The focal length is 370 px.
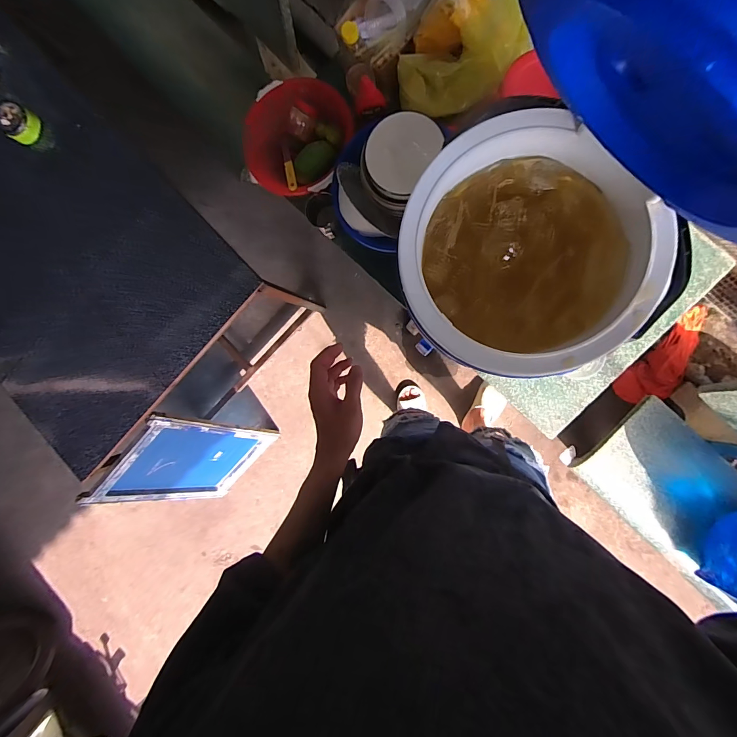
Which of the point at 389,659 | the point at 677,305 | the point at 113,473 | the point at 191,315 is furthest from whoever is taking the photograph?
the point at 113,473

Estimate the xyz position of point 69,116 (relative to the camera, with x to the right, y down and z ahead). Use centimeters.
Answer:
(-95.0, -80.2, 116.3)

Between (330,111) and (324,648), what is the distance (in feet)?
3.320

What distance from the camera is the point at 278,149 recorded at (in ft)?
2.951

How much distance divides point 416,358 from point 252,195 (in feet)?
3.263

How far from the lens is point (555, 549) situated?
352mm

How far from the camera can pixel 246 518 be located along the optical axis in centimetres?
158.3

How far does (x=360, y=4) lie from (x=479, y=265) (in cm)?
75.1

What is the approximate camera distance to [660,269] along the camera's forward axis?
42.6 centimetres

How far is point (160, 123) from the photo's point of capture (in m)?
1.455

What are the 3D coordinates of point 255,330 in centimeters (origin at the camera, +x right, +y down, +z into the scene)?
(-53.0, -18.0, 171.5)

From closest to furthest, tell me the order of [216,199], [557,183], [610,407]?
[557,183], [610,407], [216,199]

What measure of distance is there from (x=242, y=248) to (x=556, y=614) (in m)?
1.749

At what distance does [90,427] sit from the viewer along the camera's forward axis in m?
1.090

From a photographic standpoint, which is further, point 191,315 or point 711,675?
point 191,315

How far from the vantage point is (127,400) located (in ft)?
3.521

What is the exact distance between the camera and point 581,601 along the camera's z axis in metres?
0.278

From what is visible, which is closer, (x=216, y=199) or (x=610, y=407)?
(x=610, y=407)

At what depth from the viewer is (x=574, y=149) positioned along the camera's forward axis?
0.453 metres

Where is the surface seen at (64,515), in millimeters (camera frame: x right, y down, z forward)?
(-1648, 795, 1983)

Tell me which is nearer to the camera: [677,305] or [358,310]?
[677,305]

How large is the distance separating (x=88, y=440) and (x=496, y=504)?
1.194 meters

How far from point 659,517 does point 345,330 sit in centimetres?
120.4
